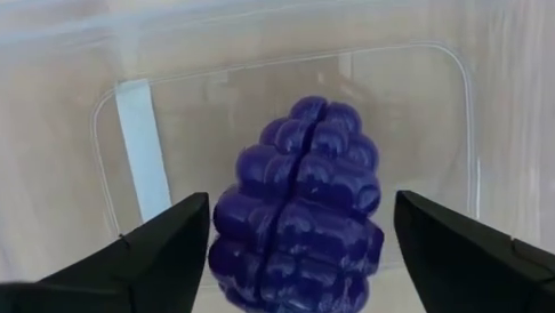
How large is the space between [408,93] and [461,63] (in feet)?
0.066

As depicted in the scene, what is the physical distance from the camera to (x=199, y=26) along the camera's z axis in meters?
0.119

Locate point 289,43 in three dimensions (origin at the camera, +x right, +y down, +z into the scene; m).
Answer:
(0.004, -0.037, 0.121)

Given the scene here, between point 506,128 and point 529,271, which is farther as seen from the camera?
point 506,128

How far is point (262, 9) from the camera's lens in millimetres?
118

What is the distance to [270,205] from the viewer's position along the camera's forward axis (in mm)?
94

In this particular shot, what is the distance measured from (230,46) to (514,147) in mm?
107

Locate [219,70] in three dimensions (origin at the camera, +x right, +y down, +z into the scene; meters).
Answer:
(-0.020, -0.029, 0.123)

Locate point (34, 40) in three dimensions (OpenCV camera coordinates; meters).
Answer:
(-0.081, -0.039, 0.118)

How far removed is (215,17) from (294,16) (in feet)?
0.084

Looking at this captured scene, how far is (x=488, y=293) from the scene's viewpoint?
0.227ft

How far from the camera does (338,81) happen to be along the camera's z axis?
0.411ft

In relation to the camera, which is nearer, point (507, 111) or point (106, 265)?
point (106, 265)

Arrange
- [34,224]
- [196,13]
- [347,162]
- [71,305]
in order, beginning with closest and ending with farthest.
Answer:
[71,305] → [347,162] → [196,13] → [34,224]

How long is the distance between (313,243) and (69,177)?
9.6 centimetres

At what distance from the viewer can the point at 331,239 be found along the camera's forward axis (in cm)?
9.1

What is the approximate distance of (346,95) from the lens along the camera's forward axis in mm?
127

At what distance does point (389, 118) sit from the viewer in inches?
5.08

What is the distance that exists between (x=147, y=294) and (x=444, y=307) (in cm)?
6.3

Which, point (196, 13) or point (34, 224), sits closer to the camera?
point (196, 13)

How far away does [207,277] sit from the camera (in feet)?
0.471

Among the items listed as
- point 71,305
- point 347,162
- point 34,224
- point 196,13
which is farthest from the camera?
point 34,224

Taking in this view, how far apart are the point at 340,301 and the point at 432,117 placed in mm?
72
